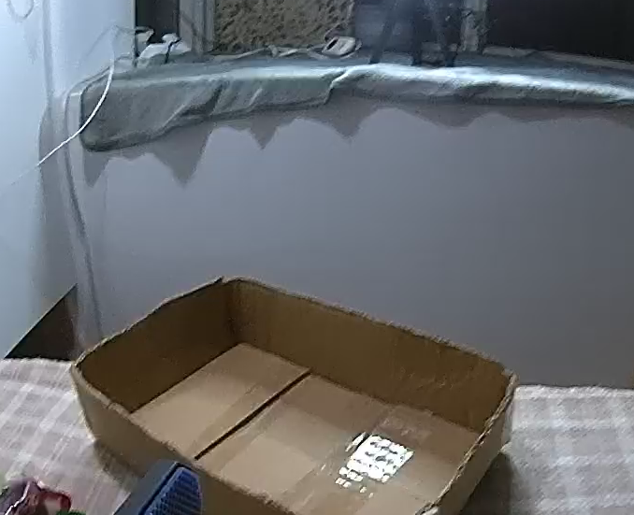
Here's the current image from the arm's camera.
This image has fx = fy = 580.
Is the spot at pixel [422, 94] nearer to the camera than the spot at pixel [108, 331], or the other way round?
Answer:
spot at pixel [422, 94]
Which has the lower depth value, the spot at pixel [444, 133] or the spot at pixel [122, 2]?
Answer:
spot at pixel [444, 133]
Can you tell how far the spot at pixel [151, 73] is from the camera in mm? Digits only.
Answer:
881
Report the point-to-point distance between the spot at pixel [422, 94] and the spot at pixel [122, 2]. [mm] Digits only.
Answer:
650
Tell me how far into the scene the spot at pixel [233, 383] sits, measured from the camera. [mm] Digits only.
Answer:
438
So how far away from us is the spot at pixel [58, 375] in this picture in mm? Digits only.
Answer:
465
Determine the distance from the spot at pixel [444, 133] to the spot at pixel [233, 383]. [mm] Digits only.
Answer:
489
